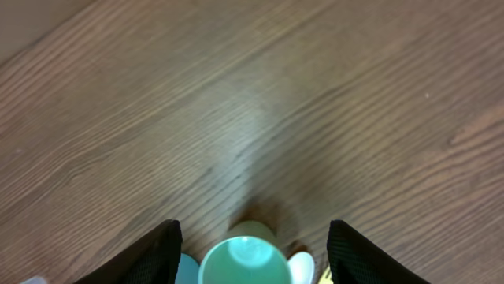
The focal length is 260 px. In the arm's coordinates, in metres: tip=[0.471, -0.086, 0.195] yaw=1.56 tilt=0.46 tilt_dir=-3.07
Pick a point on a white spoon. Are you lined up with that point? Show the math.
White spoon: pixel (300, 267)
Where the gripper would land: (257, 175)
Error right in the picture ≈ 0.048 m
Error up in the picture ≈ -0.099 m
Picture right, in the arm's axes = (cos(yaw), sin(yaw)) = (cos(1.56), sin(1.56)) = (0.011, 1.000)
Picture up, in the arm's axes = (-sin(yaw), cos(yaw)) = (-1.000, 0.011)
Move = error right * picture right + error up * picture up = 0.048 * (0.011, 1.000) + (-0.099) * (-1.000, 0.011) = (0.100, 0.047) m
New position = tip + move = (0.471, -0.086) + (0.100, 0.047) = (0.571, -0.039) m
Length of the move = sqrt(0.100^2 + 0.047^2) = 0.110 m
Lined up (within 0.02 m)? 0.110 >= 0.02, so no
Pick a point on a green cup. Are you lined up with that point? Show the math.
Green cup: pixel (245, 267)
Where the gripper would land: (257, 175)
Error right in the picture ≈ -0.014 m
Error up in the picture ≈ -0.103 m
Picture right, in the arm's axes = (cos(yaw), sin(yaw)) = (cos(1.56), sin(1.56)) = (0.011, 1.000)
Picture up, in the arm's axes = (-sin(yaw), cos(yaw)) = (-1.000, 0.011)
Move = error right * picture right + error up * picture up = -0.014 * (0.011, 1.000) + (-0.103) * (-1.000, 0.011) = (0.103, -0.015) m
New position = tip + move = (0.471, -0.086) + (0.103, -0.015) = (0.574, -0.101) m
Length of the move = sqrt(0.103^2 + (-0.015)^2) = 0.104 m
Lined up (within 0.02 m)? 0.104 >= 0.02, so no
